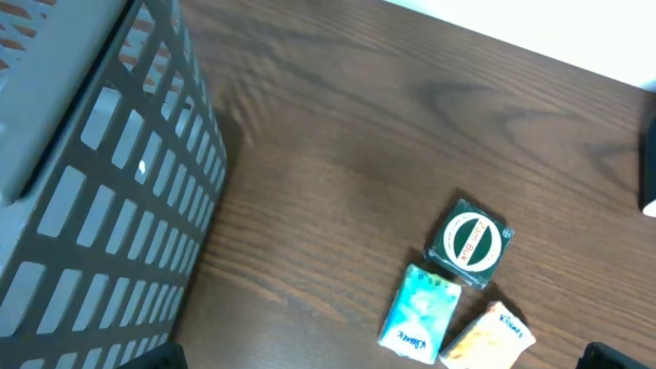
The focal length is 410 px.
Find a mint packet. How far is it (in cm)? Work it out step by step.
Pixel: (428, 296)
Opposite edges: (404, 355), (436, 274)
Size in pixels = √((436 − 404)² + (355 − 274)²) = 87 px
Physical size ≈ 7.6 cm
Depth = focal length × physical size ÷ size in pixels = 410 × 7.6 ÷ 87 = 35.8 cm
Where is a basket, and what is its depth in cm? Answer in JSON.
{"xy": [104, 155], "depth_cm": 16.5}
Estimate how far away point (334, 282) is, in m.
0.382
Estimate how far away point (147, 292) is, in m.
0.261
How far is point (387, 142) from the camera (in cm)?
42.1
